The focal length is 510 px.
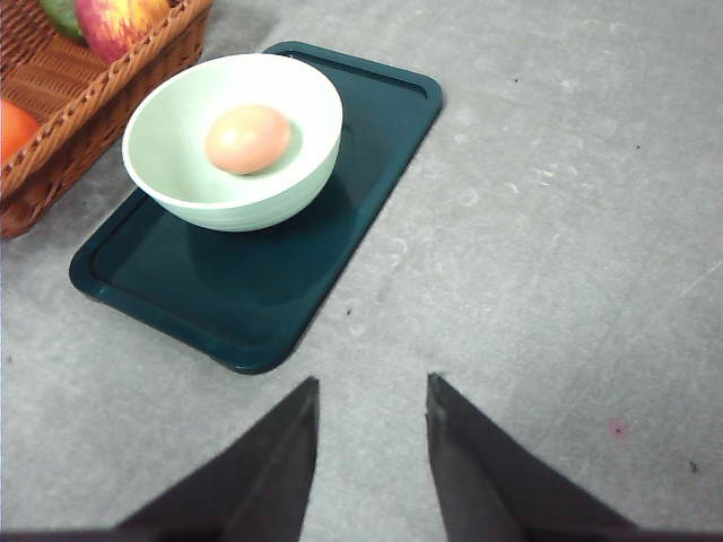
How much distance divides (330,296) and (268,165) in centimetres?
10.7

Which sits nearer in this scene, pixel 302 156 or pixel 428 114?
pixel 302 156

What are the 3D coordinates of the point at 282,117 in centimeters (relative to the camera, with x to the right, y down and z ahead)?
(-6.1, -10.5, 35.3)

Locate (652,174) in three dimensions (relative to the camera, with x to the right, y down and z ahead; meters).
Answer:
(0.192, -0.065, 0.351)

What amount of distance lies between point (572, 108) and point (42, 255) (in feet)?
1.29

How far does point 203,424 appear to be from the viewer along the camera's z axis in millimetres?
279

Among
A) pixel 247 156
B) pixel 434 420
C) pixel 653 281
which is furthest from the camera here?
pixel 247 156

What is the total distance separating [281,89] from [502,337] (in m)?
0.22

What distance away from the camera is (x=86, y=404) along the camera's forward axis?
0.949 ft

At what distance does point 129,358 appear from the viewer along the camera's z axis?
30.2 cm

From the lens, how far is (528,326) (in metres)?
0.30

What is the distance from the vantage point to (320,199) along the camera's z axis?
353mm

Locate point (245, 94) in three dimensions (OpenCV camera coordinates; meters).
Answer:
(-0.088, -0.123, 0.358)

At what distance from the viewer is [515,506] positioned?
0.07 metres

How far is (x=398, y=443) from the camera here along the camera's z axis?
268 mm

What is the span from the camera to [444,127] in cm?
38.6

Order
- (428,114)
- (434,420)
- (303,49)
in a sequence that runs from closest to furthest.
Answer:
(434,420) < (428,114) < (303,49)

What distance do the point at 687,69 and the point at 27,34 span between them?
0.55 m

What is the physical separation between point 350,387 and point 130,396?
0.409 feet

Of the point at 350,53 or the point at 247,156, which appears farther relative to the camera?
the point at 350,53

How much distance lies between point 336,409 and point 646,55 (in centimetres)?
37.2

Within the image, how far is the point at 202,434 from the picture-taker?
27.7cm

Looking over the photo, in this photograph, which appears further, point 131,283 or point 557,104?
point 557,104
